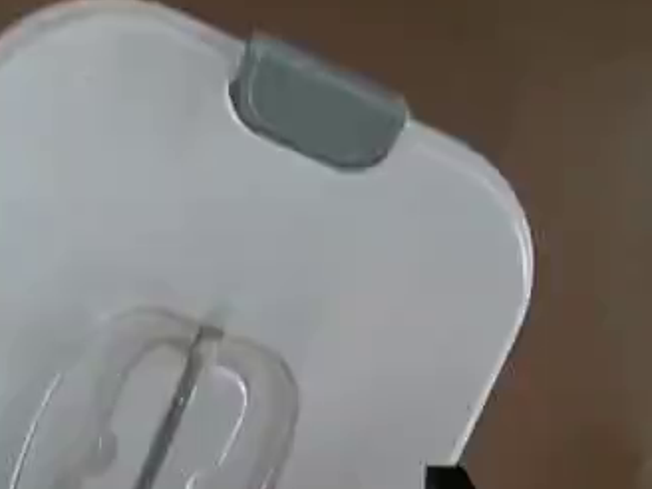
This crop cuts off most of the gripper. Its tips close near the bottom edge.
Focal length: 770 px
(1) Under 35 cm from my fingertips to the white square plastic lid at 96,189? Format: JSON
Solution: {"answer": true}
